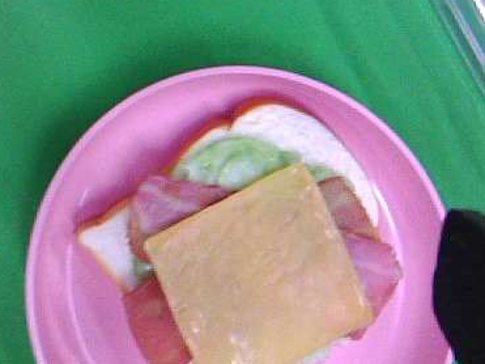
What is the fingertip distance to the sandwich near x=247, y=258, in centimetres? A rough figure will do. It measures 19 centimetres.
